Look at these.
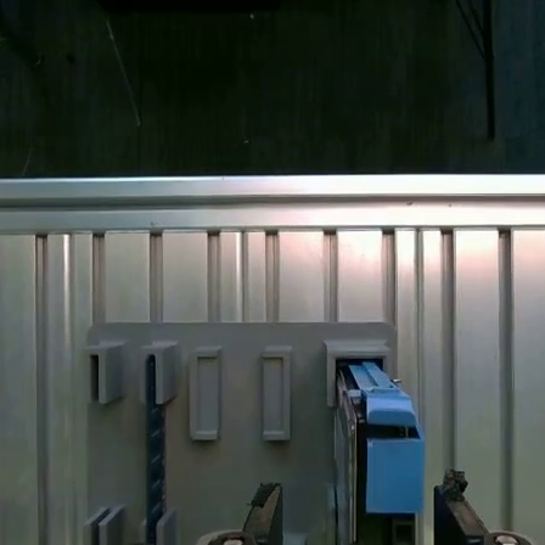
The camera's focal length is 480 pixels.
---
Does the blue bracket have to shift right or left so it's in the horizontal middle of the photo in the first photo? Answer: left
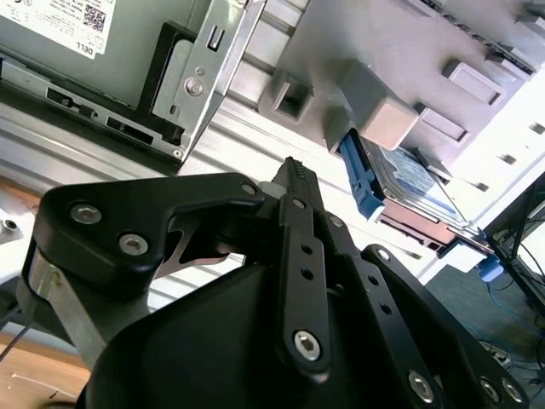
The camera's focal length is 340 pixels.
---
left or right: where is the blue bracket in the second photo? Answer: right
